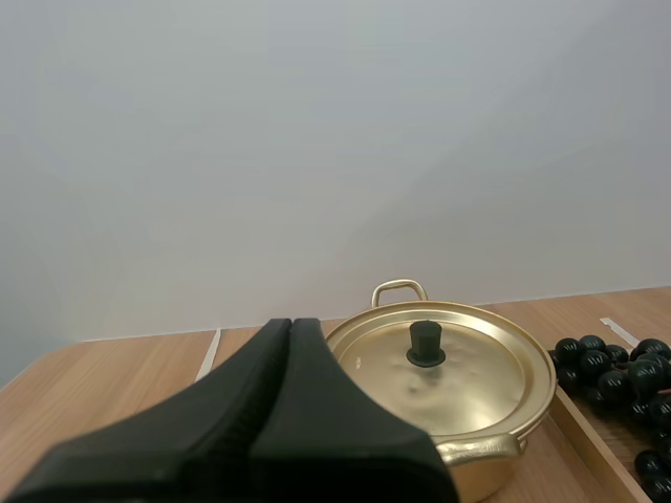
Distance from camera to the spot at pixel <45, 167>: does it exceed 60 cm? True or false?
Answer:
False
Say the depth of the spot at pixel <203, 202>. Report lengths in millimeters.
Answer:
Along the camera's viewing axis, the spot at pixel <203, 202> is 464 mm out.
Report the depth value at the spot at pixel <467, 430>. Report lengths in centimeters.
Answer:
The distance from the camera to the spot at pixel <467, 430> is 24.0 cm.
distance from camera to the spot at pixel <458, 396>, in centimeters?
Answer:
The camera is separated from the spot at pixel <458, 396> by 26.1 cm.
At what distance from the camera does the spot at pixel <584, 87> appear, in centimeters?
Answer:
Along the camera's viewing axis, the spot at pixel <584, 87> is 43.1 cm out.
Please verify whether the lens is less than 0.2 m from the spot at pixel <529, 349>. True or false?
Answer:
False
